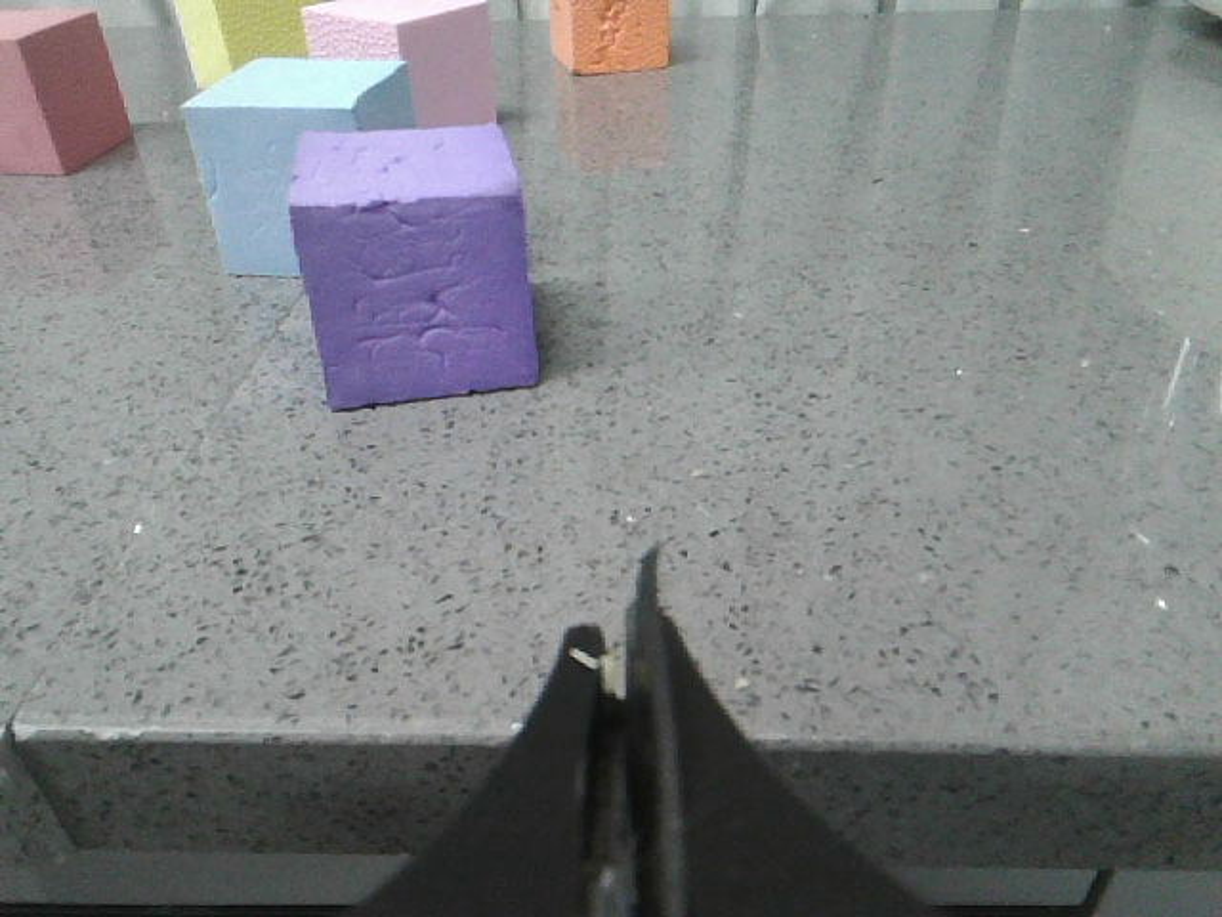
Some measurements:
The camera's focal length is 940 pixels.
Please work out how wide the rough purple cube at 415,264 is. Give it in cm. Answer in a sentence. Answer: It's about 5.8 cm across.
Along the viewing direction, how far away is the rough purple cube at 415,264, in cm? Tell me briefly. Answer: Somewhere near 24.5 cm.
